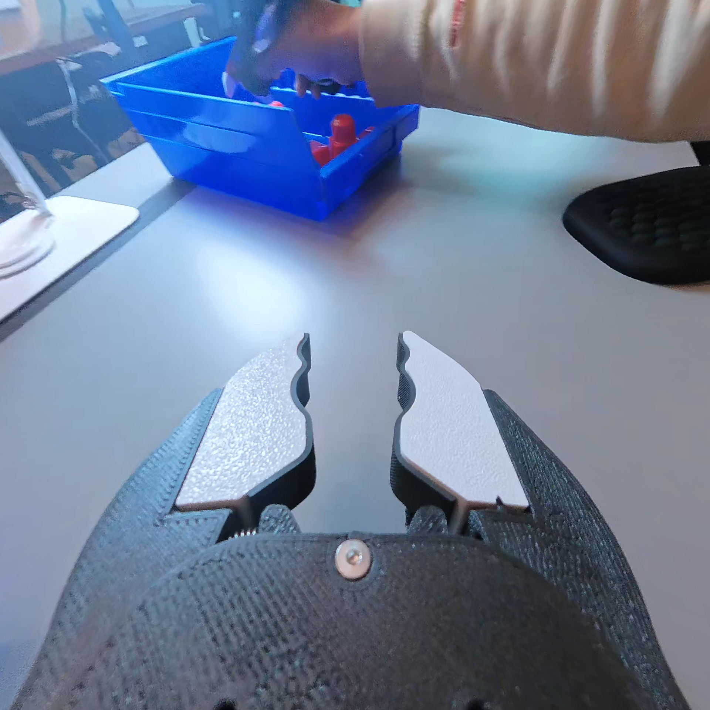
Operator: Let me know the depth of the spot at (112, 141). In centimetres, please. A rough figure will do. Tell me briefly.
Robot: The spot at (112, 141) is at a depth of 164 centimetres.
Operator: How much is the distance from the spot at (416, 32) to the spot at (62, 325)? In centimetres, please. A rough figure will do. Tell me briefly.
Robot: The distance of the spot at (416, 32) from the spot at (62, 325) is about 39 centimetres.
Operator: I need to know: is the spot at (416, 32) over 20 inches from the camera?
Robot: no
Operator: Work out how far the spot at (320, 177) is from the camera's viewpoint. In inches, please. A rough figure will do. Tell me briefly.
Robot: The spot at (320, 177) appears at a camera distance of 11 inches.
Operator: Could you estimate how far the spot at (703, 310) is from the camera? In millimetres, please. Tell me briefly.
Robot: The spot at (703, 310) is at a depth of 218 millimetres.
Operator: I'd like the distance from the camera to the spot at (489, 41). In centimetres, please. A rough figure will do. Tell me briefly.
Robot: The spot at (489, 41) sits 24 centimetres from the camera.
